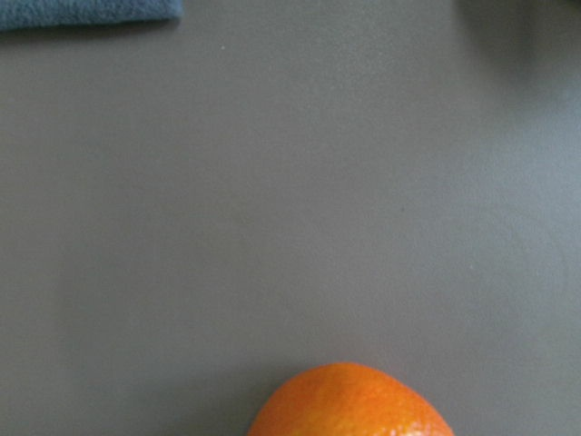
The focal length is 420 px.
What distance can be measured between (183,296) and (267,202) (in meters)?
0.049

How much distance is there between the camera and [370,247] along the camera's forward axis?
0.168m

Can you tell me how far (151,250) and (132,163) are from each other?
1.37 inches

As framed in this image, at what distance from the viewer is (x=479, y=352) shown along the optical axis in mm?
168

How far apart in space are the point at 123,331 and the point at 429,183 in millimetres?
134

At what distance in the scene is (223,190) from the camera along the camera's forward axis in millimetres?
167

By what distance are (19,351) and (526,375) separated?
0.653 feet

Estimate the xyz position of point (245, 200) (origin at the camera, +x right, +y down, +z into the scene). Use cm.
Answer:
(-1.8, -0.7, 16.7)

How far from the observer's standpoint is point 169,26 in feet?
0.556

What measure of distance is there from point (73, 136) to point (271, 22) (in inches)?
3.60

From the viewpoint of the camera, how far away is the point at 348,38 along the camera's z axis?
173 millimetres

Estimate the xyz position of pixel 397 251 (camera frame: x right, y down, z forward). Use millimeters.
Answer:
(42, 14, 168)

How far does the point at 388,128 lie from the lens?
6.74 inches

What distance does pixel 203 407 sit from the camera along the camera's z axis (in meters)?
0.161

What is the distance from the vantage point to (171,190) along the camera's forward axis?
6.53 inches

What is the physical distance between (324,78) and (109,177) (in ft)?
0.310

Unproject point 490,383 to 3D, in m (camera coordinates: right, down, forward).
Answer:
(0.079, 0.067, 0.167)

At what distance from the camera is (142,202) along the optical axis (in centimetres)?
16.5
